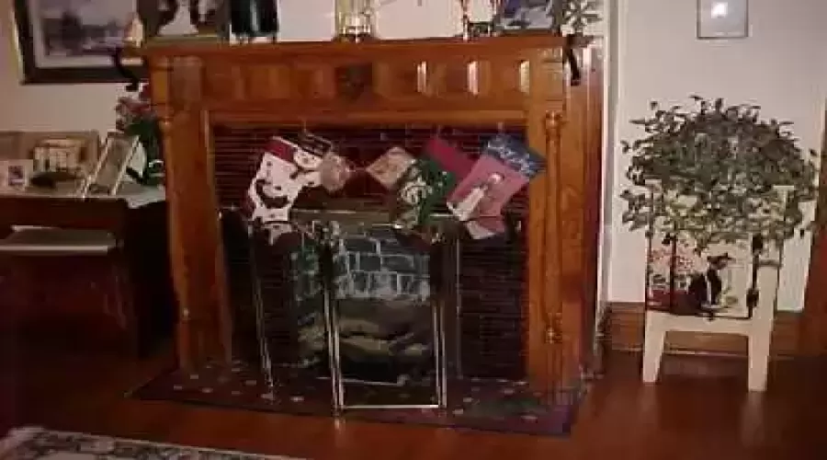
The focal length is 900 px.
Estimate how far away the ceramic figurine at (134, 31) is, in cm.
298.6
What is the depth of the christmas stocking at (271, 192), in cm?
288.9
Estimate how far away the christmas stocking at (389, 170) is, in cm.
283.4
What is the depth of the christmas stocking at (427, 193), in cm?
273.8
